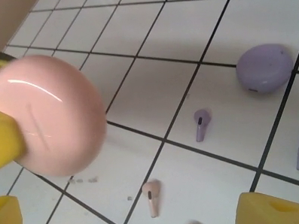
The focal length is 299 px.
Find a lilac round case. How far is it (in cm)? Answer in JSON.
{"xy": [265, 68], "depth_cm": 27.2}
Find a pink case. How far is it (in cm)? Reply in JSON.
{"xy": [46, 115], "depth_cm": 10.1}
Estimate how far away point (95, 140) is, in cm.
10.4
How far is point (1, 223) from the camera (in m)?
0.081
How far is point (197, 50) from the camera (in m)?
0.354
